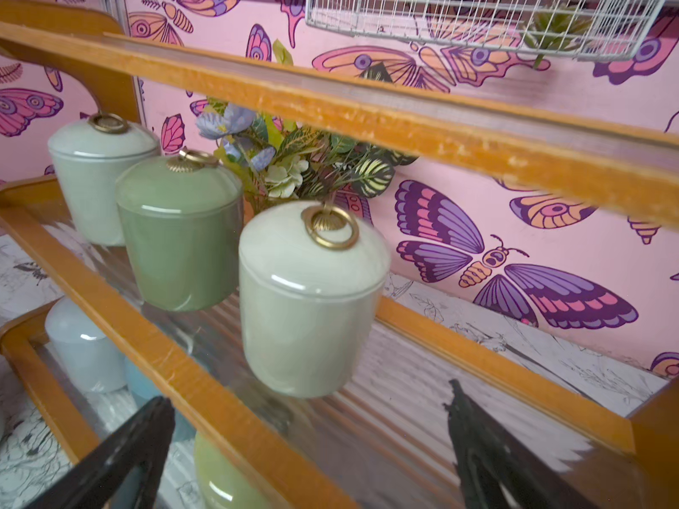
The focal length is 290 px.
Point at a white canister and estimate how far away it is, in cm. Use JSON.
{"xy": [313, 257], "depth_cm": 12.4}
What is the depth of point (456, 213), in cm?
47.2
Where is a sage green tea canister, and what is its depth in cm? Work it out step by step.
Pixel: (178, 195)
Endpoints: (125, 242), (242, 218)
Size in the image = √((242 − 125)² + (242 − 218)²) = 119 px
True size ≈ 7.1 cm
Depth = focal length × true size ÷ size in the image = 290 × 7.1 ÷ 119 = 17.3 cm
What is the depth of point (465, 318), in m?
0.455
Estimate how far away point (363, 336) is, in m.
0.142
